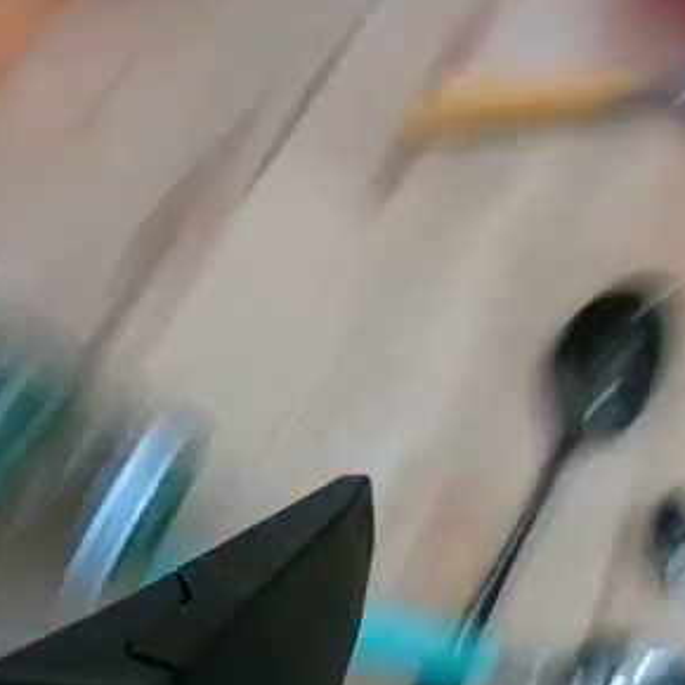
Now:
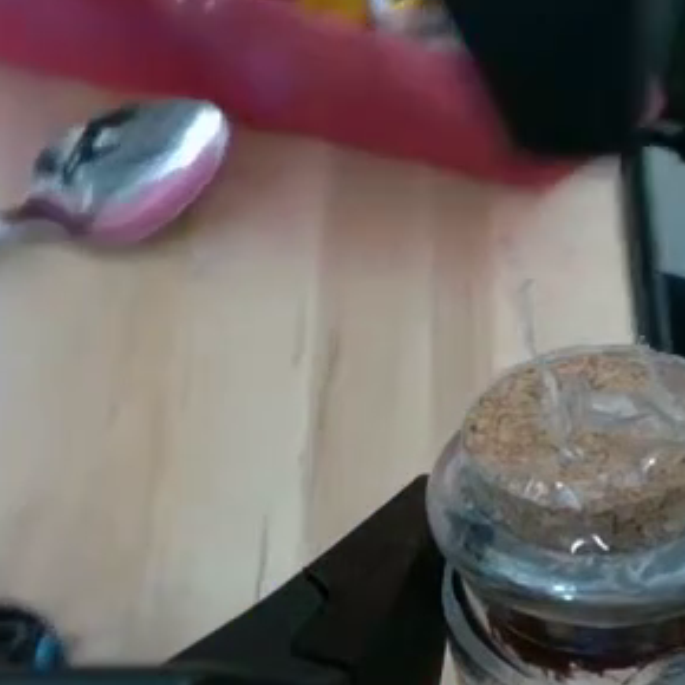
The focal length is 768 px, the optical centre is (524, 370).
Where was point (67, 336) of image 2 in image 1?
[670, 172]
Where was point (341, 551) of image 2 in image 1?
on the gripper
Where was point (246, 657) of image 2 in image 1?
on the gripper
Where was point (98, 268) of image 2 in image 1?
out of view
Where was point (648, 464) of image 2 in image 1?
out of view
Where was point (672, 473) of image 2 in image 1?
out of view
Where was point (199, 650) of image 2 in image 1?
on the gripper
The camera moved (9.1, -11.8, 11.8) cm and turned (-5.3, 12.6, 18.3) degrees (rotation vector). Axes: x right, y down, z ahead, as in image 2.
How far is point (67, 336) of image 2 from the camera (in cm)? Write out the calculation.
Same point in image 1: (670, 172)
Lens distortion: small
Corrected for the turn = (670, 172) rotated by (5.3, -12.6, -18.3) degrees = (422, 87)
Parallax in x = 422 - 67 = 355 px
Pixels from centre = 422 - 524 = -102 px
Depth = (focal length · move right - pixels from centre · move ahead) / parallax = (768 · 9.1 - (-102) · 11.8) / 355 = (6988.8 - (-1203.6)) / 355 = 8192.4 / 355 = 23.1 cm
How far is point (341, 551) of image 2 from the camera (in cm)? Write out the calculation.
Same point in image 1: it moves with the camera, so can't triangulate
Estimated depth ≈ 8.0 cm
